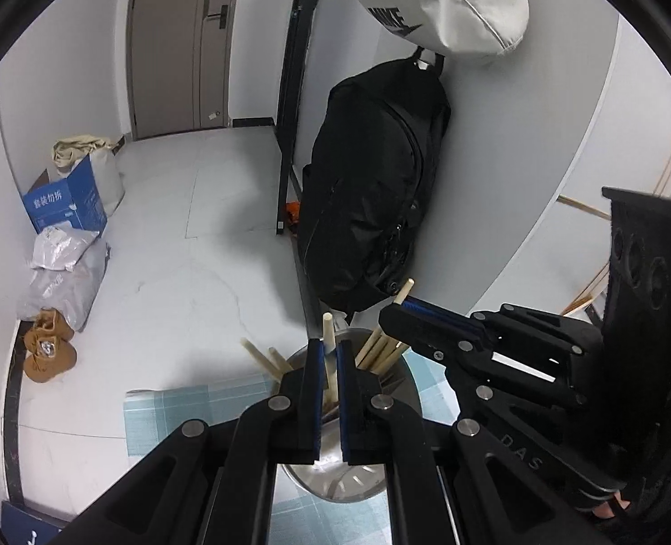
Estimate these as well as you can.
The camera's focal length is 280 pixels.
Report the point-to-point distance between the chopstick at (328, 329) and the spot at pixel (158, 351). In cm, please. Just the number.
79

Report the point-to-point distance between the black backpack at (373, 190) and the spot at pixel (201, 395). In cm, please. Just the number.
34

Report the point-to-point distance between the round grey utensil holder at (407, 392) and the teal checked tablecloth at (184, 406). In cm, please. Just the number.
25

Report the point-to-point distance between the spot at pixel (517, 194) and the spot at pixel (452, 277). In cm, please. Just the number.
17

